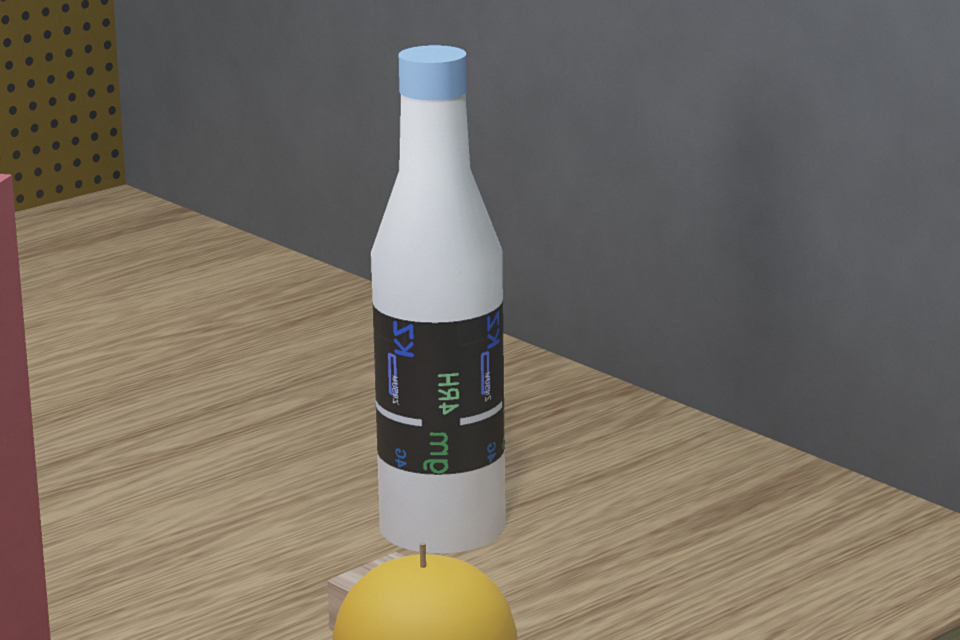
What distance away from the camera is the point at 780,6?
121.0cm

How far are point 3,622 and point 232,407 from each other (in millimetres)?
332

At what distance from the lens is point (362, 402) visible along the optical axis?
1.342 m

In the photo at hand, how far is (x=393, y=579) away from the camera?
0.997 m

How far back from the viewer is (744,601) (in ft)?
3.674

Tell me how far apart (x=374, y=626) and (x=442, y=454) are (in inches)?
7.02

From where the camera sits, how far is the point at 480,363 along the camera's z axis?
1.144 m

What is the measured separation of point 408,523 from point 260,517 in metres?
0.083

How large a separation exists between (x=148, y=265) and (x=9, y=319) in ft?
1.808

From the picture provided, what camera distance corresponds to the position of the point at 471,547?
1173mm

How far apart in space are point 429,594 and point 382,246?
0.205 m

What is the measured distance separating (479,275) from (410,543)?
13.5cm

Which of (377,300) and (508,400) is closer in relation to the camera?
(377,300)

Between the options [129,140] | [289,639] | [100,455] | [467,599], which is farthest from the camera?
[129,140]

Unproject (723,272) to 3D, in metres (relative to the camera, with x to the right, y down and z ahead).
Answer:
(0.124, -0.024, 1.285)

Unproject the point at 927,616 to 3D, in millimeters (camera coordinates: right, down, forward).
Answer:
(197, 130, 1104)

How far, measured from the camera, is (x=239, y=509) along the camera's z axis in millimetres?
1218

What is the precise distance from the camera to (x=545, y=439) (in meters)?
1.292

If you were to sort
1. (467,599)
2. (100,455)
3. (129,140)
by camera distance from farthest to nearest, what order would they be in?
(129,140) → (100,455) → (467,599)

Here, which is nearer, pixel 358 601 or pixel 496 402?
pixel 358 601

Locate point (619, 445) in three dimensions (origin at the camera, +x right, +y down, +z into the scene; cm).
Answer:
(7.1, 6.4, 128.4)

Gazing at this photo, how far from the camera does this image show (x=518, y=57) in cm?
136.6
